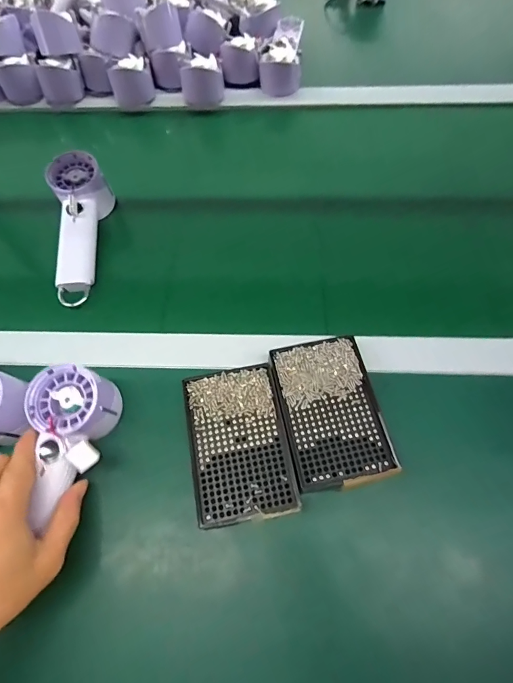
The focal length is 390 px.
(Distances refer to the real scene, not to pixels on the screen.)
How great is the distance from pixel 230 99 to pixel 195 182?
153 millimetres

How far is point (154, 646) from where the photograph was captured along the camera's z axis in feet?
1.118

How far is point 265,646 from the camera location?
360 millimetres

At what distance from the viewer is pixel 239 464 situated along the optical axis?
0.358 meters

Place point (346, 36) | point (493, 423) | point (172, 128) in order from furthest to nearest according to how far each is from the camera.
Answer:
1. point (346, 36)
2. point (172, 128)
3. point (493, 423)

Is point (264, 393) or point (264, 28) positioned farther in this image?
point (264, 28)

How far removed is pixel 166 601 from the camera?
1.148ft

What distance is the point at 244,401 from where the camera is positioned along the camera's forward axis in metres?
0.380

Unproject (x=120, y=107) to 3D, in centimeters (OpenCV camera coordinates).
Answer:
(-21.9, -37.8, 63.5)

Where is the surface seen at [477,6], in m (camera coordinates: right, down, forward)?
(0.479, -0.727, 0.854)

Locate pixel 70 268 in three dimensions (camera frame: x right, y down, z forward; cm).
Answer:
(-21.5, -8.4, 45.5)

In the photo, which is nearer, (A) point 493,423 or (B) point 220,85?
(A) point 493,423

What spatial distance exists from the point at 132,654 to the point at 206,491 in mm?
146

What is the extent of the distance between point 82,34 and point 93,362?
1.774ft

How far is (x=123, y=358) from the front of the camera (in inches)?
16.44

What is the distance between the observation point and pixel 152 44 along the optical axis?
0.605 metres

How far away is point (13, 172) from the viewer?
2.589 ft

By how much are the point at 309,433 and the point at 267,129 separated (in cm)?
53.4

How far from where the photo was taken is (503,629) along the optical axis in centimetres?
33.5

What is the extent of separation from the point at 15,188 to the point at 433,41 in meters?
1.033

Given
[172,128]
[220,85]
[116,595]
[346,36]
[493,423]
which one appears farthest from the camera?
[346,36]

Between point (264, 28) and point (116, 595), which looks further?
point (264, 28)

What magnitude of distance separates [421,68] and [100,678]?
4.341 ft
